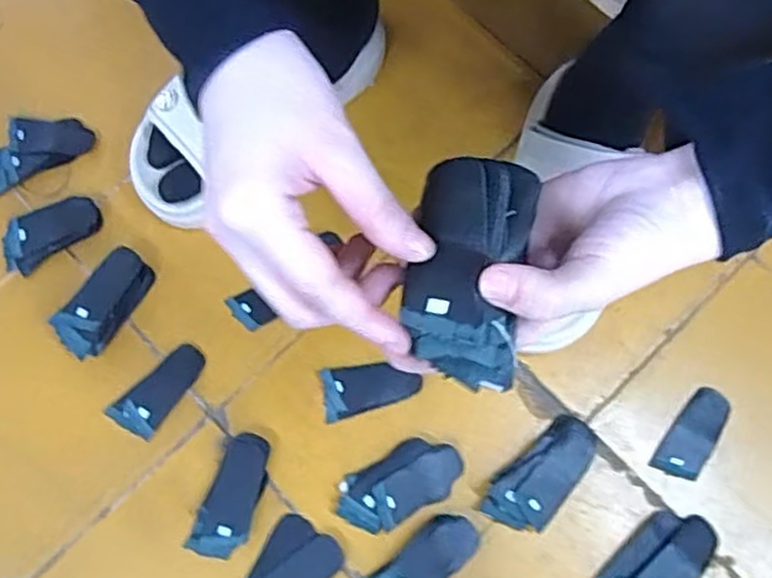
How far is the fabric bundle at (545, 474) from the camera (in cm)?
52.9
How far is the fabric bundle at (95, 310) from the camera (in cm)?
57.2
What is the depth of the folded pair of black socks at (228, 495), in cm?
52.8
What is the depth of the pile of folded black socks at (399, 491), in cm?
52.9
